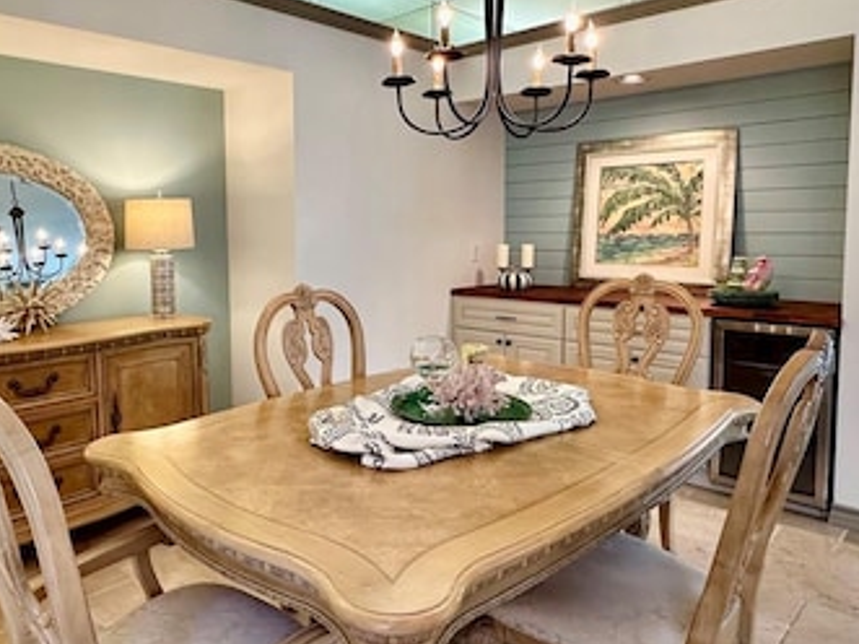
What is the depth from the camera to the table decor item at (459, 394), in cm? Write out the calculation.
Edges: (390, 411), (523, 398)
Physical size parallel to the image plane ≈ 36.2 cm
Size in the image = √((523 - 390)² + (411 - 398)²) = 134 px
Focal length ≈ 660 px
Depth = focal length · physical size / size in the image = 660 · 36.2 / 134 = 178.3 cm
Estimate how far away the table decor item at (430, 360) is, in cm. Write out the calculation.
Edges: (409, 355), (458, 355)
Physical size parallel to the image plane ≈ 15.3 cm
Size in the image = 458 - 409 = 49 px
Depth = focal length · physical size / size in the image = 660 · 15.3 / 49 = 206.1 cm
